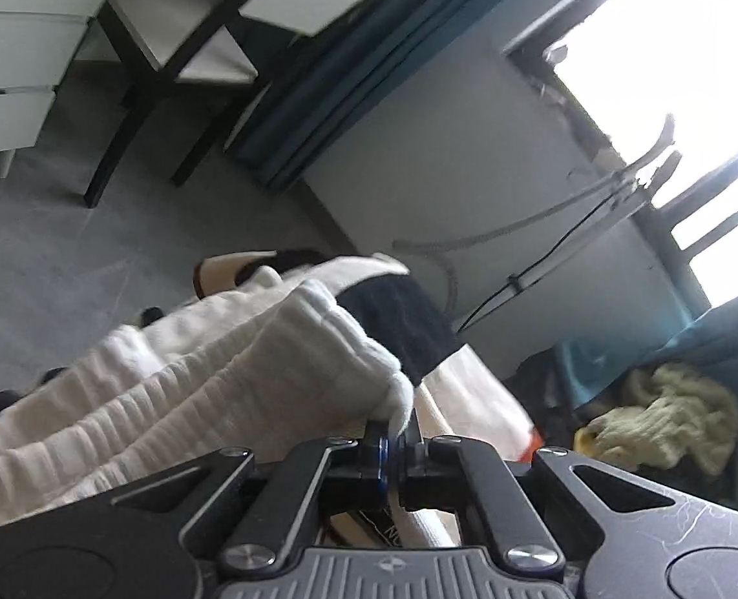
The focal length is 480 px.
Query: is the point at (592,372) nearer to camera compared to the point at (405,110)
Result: yes
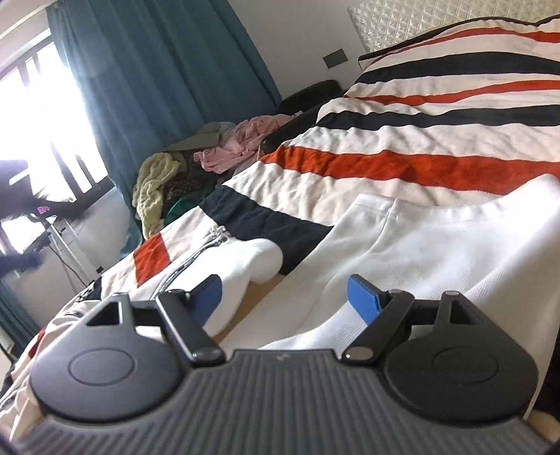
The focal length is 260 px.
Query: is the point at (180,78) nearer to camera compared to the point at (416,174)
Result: no
